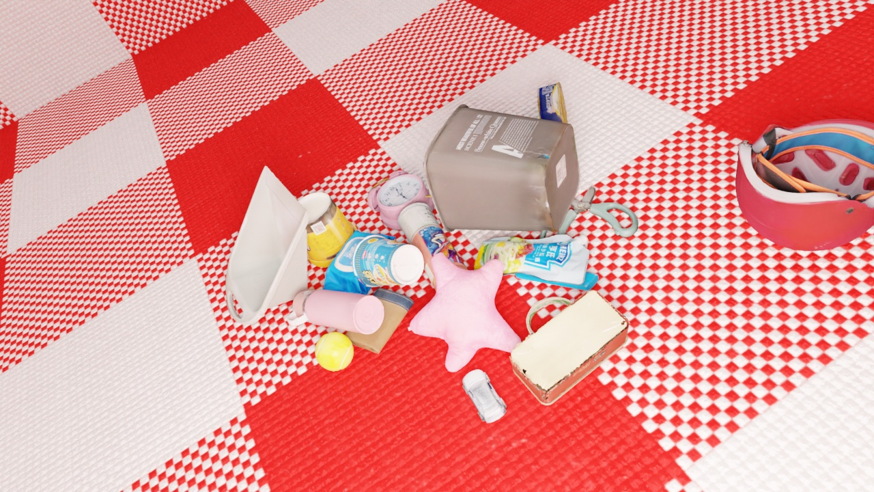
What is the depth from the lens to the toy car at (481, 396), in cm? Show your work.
Opposite edges: (469, 372), (498, 419)
Actual size parallel to the image plane ≈ 8.3 cm
Apparent size = √((498 − 469)² + (419 − 372)²) = 55 px
Focal length ≈ 630 px
Depth = focal length × actual size / apparent size = 630 × 8.3 / 55 = 95.1 cm
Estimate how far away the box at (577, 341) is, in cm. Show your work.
Opposite edges: (516, 375), (606, 301)
Actual size parallel to the image plane ≈ 17.0 cm
Apparent size = √((606 − 516)² + (375 − 301)²) = 117 px
Depth = focal length × actual size / apparent size = 630 × 17.0 / 117 = 91.5 cm
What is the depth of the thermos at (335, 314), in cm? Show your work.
Opposite edges: (292, 305), (384, 316)
Actual size parallel to the image plane ≈ 16.3 cm
Apparent size = √((384 − 292)² + (316 − 305)²) = 93 px
Depth = focal length × actual size / apparent size = 630 × 16.3 / 93 = 110.4 cm
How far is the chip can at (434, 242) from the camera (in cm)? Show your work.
Opposite edges: (420, 202), (461, 268)
Actual size parallel to the image plane ≈ 14.2 cm
Apparent size = √((461 − 420)² + (268 − 202)²) = 78 px
Depth = focal length × actual size / apparent size = 630 × 14.2 / 78 = 114.7 cm
